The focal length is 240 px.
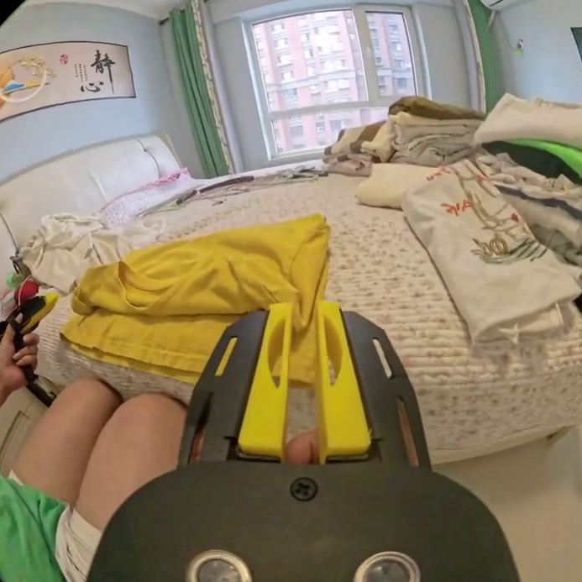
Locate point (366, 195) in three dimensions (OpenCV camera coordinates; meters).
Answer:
(0.201, -0.262, 0.592)

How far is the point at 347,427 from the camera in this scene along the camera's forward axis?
0.06 m

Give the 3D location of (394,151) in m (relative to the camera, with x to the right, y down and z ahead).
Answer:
(0.434, -0.609, 0.863)

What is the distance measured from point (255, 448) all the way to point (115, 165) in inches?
84.92

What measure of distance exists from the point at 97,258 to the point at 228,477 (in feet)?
2.72

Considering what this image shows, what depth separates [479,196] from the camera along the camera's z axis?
32.4cm

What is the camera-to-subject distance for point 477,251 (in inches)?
10.29

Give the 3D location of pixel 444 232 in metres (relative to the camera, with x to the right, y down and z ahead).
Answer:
(0.230, -0.093, 0.305)

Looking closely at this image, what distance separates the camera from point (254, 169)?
8.714 ft

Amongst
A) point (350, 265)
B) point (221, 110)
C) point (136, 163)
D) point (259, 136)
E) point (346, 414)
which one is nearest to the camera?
point (346, 414)

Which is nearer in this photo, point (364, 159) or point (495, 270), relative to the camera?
point (495, 270)

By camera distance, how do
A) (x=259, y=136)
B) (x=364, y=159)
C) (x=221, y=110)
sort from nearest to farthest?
(x=364, y=159) < (x=221, y=110) < (x=259, y=136)

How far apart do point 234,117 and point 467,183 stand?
288.0 centimetres

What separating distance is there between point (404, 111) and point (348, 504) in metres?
1.00

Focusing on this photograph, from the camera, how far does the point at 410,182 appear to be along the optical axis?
0.52m

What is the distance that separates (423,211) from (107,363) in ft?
2.02

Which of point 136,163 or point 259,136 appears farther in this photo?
point 259,136

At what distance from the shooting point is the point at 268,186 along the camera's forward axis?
45.93 inches

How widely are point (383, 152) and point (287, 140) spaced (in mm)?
2196

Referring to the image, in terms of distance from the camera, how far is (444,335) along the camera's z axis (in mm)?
223

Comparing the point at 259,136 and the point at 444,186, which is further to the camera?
the point at 259,136

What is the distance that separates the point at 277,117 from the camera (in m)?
2.42

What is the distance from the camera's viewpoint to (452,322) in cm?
22.9
